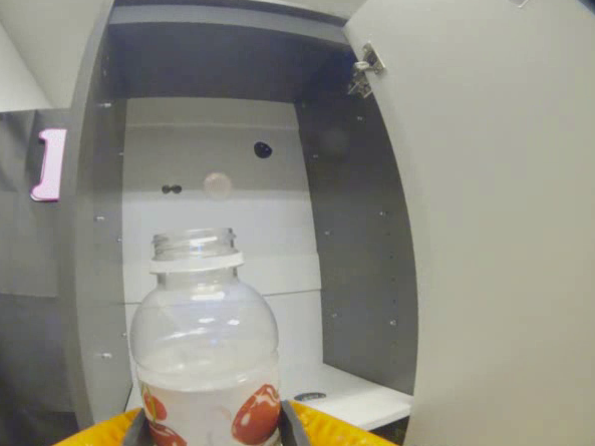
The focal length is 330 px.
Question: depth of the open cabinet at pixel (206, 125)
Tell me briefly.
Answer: About 66.6 centimetres from the camera.

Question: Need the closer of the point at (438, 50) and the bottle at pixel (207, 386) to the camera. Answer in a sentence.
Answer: The bottle at pixel (207, 386) is nearer the lens.

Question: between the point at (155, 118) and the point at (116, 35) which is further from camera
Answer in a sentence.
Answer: The farther one is the point at (155, 118).

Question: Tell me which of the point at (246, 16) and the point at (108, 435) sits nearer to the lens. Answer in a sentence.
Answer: The point at (108, 435) is the nearer one.

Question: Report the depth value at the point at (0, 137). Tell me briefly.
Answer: Depth: 78.7 centimetres.

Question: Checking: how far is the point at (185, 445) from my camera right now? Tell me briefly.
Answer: 9.5 centimetres or so.

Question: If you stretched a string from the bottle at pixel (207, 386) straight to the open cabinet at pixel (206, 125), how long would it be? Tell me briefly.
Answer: Roughly 66.9 centimetres.

